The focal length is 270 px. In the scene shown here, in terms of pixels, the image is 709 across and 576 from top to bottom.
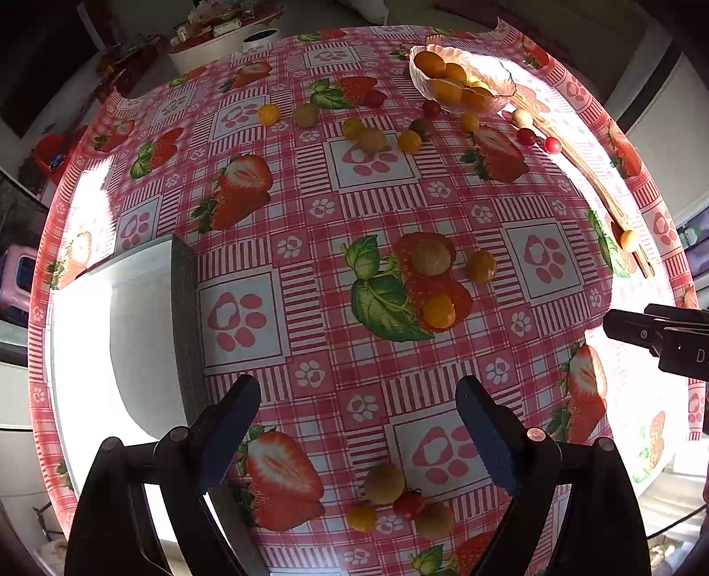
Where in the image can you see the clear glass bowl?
(502, 95)

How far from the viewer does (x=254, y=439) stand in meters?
0.164

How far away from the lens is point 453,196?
0.206m

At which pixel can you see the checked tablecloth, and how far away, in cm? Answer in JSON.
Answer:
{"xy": [336, 212], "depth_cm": 20.4}

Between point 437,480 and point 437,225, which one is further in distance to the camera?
point 437,225

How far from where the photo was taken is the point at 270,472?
0.517 ft

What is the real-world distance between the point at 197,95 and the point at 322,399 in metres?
0.446

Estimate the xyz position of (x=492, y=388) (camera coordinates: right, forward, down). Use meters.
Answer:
(0.094, 0.168, 0.060)

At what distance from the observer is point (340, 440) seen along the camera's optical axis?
16.3cm

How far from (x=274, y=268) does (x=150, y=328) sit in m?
0.122

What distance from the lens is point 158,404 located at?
16.4 centimetres

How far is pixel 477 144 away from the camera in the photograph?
22.3 cm

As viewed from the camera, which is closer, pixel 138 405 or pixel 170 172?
pixel 138 405

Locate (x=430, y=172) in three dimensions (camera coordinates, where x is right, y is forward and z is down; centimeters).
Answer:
(6.3, 21.3, -11.3)

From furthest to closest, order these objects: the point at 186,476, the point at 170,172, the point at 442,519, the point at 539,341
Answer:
the point at 170,172, the point at 539,341, the point at 442,519, the point at 186,476

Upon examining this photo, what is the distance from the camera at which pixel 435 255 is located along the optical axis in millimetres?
174

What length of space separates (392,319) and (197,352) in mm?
141

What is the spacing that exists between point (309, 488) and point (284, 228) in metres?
0.192

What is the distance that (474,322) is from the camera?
0.590 ft

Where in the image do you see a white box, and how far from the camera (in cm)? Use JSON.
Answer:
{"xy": [133, 336], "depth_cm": 17.8}
